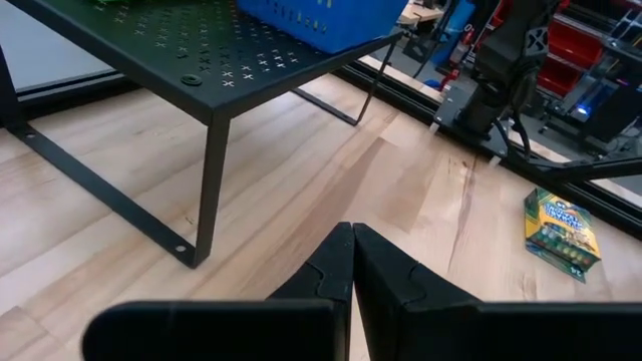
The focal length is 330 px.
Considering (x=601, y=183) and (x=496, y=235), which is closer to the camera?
(x=496, y=235)

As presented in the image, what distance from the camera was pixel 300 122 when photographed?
1.390 feet

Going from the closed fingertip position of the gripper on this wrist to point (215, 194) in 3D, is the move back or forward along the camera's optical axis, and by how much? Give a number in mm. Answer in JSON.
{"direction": "forward", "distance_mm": 84}

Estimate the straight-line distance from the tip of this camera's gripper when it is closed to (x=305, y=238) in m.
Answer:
0.181

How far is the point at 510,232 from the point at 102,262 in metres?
0.410

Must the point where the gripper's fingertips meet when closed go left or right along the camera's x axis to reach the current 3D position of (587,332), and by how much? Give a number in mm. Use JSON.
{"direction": "right", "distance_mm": 19}

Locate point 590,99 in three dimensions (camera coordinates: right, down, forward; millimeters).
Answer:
(2544, -799, 3064)

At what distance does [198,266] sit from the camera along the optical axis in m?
0.236

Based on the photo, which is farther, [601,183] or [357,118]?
[601,183]

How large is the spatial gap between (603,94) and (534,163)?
3477mm

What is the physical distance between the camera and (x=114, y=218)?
9.62 inches

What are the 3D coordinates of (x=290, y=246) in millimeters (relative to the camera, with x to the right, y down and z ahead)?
(-28, 53, 275)

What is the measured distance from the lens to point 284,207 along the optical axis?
30.5 cm

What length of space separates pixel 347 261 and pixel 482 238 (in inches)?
13.25

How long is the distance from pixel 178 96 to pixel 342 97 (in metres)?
0.388

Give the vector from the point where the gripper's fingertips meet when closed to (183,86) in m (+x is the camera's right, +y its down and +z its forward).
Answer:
(-0.077, -0.065, 0.043)

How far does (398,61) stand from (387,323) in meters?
2.875

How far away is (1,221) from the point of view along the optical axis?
217 millimetres

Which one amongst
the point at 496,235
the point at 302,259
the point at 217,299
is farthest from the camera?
the point at 496,235

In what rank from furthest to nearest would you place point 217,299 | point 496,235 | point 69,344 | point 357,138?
point 357,138 > point 496,235 > point 217,299 > point 69,344

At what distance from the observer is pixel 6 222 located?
218mm

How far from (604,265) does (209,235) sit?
0.467 metres

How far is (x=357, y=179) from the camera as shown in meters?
0.371

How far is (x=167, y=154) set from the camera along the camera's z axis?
0.308 metres

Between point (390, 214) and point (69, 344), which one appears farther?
point (390, 214)

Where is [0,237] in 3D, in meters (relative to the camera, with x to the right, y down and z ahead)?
(-0.210, 0.035, 0.210)

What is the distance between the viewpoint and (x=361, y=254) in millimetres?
84
